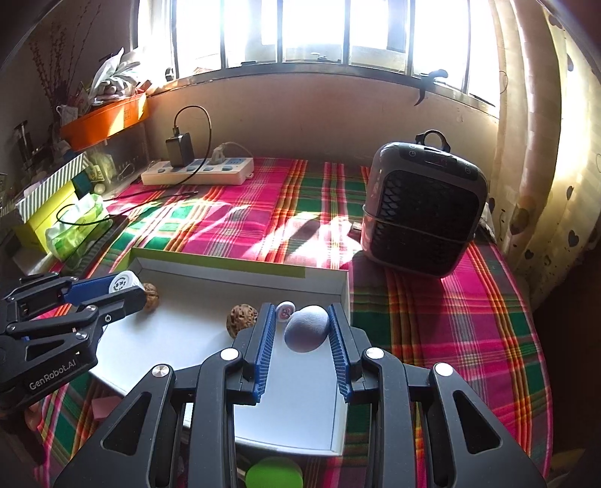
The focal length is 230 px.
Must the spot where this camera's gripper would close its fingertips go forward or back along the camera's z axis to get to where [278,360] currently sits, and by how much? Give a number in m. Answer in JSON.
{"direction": "forward", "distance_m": 0.041}

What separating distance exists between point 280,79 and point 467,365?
1.859 ft

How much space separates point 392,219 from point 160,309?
24.2 centimetres

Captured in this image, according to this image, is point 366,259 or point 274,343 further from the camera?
point 366,259

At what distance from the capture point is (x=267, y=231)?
28.9cm

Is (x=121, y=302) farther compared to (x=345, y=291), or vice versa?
(x=345, y=291)

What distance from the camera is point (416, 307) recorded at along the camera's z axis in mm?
206

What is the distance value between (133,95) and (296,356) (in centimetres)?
63.0

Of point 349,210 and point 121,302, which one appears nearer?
point 121,302

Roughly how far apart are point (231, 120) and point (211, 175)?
195 millimetres

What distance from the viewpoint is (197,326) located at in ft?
0.621

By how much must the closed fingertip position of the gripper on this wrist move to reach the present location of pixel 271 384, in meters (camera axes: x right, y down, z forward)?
(-0.022, 0.065, 0.026)

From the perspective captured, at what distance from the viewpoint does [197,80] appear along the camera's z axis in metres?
0.409

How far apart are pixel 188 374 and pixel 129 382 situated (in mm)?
149

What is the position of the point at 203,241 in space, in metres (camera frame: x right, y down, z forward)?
(-0.120, -0.013, 0.274)

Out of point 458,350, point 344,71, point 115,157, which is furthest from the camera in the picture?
point 115,157

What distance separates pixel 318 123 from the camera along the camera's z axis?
446 millimetres

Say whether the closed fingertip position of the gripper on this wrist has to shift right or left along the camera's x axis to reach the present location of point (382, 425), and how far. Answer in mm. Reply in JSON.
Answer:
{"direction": "right", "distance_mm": 20}

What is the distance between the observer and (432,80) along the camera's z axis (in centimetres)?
32.6

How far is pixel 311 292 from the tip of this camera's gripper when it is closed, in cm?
8.8

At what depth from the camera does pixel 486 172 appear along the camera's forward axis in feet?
1.329

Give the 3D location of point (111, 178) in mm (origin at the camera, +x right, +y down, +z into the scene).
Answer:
(-467, -184, 415)

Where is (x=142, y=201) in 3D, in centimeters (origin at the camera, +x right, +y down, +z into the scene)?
(-30.2, -9.7, 36.5)

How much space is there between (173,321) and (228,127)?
466mm

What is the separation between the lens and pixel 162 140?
19.92 inches

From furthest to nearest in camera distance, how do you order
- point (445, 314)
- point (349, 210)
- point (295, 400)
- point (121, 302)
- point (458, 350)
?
point (349, 210)
point (445, 314)
point (458, 350)
point (295, 400)
point (121, 302)

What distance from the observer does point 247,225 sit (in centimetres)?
29.7
